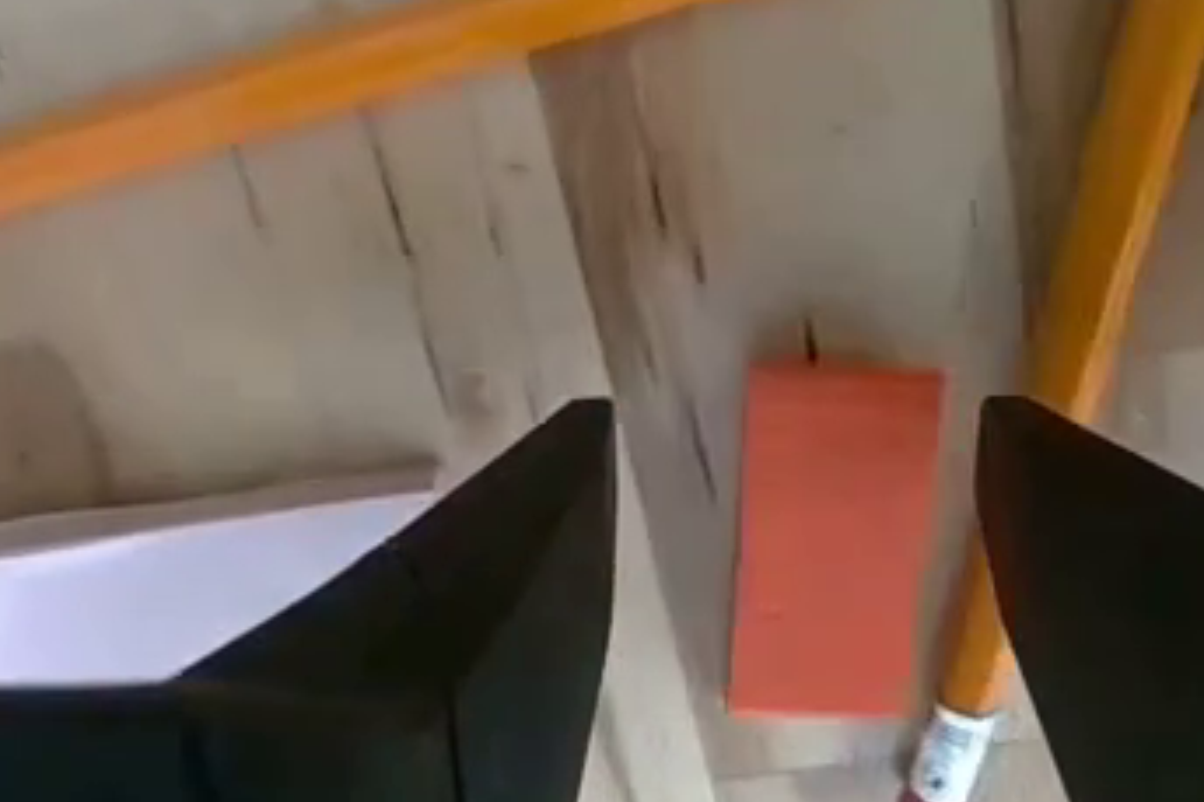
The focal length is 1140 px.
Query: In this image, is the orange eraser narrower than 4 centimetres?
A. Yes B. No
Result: A.
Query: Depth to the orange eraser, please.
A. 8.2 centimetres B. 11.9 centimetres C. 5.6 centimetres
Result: B.
